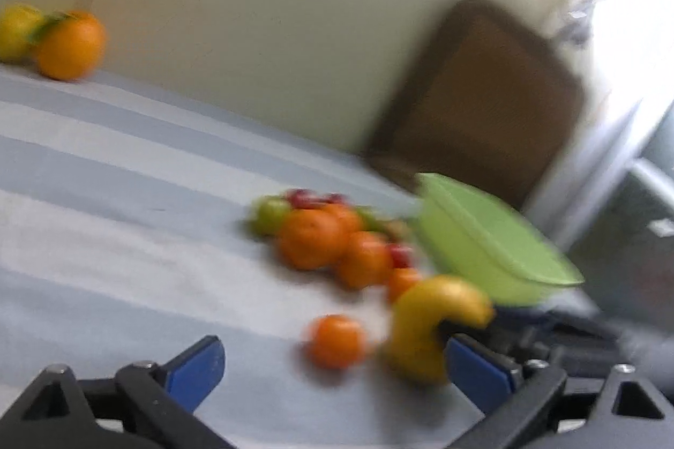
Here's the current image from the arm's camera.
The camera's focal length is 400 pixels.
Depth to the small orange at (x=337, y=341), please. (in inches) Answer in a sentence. Seen from the camera, the small orange at (x=337, y=341) lies at a depth of 8.1 in.
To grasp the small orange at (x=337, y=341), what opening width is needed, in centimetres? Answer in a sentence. The estimated width of the small orange at (x=337, y=341) is 3.4 cm.
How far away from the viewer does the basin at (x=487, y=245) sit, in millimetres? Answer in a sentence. The estimated depth of the basin at (x=487, y=245) from the camera is 321 mm.
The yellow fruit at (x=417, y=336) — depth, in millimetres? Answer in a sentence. The yellow fruit at (x=417, y=336) is at a depth of 224 mm.
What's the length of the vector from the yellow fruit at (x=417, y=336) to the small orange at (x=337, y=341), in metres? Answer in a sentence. Measured in 3D, the distance from the yellow fruit at (x=417, y=336) to the small orange at (x=337, y=341) is 0.050 m.
